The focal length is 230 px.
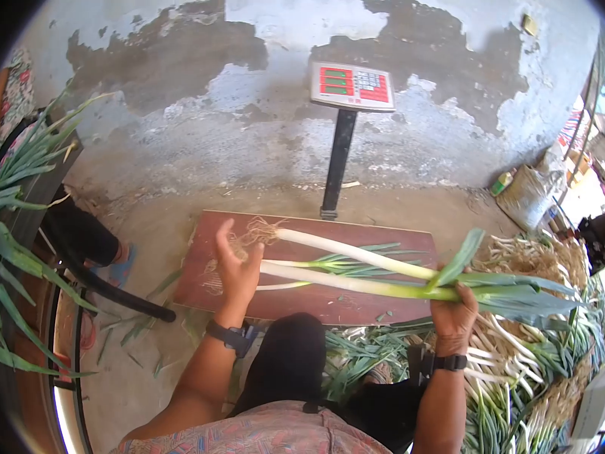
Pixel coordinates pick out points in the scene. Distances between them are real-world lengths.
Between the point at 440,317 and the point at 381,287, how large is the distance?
11.9 cm

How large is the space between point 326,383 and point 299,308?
26.5cm

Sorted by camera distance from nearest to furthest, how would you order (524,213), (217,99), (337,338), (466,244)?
(466,244)
(337,338)
(217,99)
(524,213)

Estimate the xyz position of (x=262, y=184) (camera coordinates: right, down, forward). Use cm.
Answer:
(-20.5, -21.4, 114.8)

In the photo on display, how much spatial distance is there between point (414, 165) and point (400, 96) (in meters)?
0.429

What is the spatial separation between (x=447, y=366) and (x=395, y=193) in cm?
106.7

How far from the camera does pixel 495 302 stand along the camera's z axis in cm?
28.8

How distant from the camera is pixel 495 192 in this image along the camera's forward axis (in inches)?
45.49

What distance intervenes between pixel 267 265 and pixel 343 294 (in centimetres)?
38.6

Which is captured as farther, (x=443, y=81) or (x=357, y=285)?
(x=443, y=81)

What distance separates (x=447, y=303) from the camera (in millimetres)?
328

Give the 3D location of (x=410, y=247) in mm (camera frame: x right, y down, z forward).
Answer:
(425, 81, 847)

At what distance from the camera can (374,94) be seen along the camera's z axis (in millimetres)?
547

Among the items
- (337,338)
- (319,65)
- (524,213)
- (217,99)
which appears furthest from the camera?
(524,213)

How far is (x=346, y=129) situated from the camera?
649mm

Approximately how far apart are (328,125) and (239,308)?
819 millimetres

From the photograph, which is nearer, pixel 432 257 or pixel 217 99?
pixel 217 99

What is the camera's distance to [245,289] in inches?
13.32

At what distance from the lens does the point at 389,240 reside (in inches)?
33.95

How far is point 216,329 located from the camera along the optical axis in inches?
12.30

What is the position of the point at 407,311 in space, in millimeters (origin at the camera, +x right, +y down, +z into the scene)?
(365, 297, 721)

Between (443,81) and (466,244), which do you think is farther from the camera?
(443,81)

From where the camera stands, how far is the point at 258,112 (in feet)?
2.725
